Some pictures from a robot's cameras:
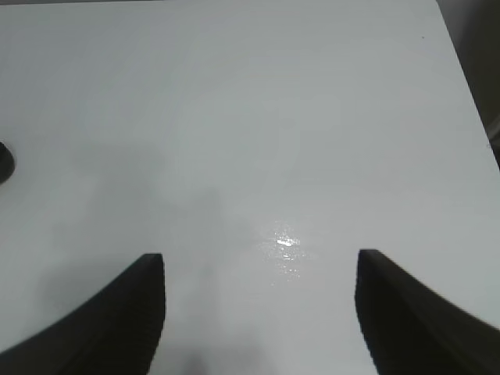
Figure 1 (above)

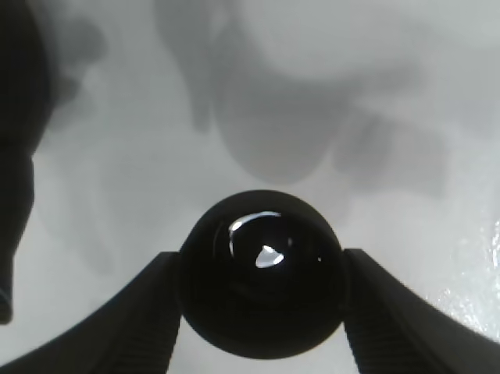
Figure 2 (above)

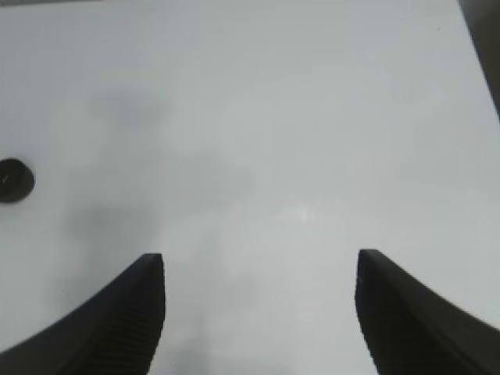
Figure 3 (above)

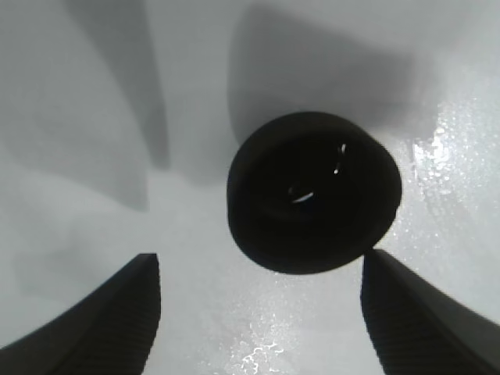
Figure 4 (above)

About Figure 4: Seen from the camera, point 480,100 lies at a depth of 138 mm.
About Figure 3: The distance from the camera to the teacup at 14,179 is 427 mm.
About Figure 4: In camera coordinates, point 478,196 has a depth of 153 mm.
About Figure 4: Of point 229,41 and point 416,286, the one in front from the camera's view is point 416,286.
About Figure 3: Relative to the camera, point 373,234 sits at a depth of 390 mm.
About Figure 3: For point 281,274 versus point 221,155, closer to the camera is point 281,274.
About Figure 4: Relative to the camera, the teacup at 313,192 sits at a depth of 148 mm.
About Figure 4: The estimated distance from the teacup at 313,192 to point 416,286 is 61 mm.
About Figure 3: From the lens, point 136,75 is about 511 mm away.
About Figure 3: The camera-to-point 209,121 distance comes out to 469 mm.
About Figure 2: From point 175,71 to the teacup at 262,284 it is 105 mm.
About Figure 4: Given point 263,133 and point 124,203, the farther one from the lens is point 124,203.
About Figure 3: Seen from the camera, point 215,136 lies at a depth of 458 mm.
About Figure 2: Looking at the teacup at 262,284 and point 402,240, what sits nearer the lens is the teacup at 262,284.
